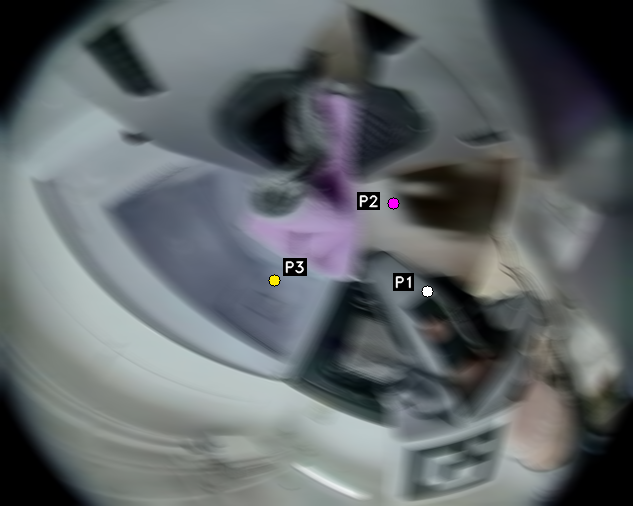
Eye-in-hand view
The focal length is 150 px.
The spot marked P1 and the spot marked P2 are 16 cm apart.
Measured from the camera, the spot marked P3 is 39 cm away.
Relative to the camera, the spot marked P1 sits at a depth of 8 cm.
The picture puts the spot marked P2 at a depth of 20 cm.
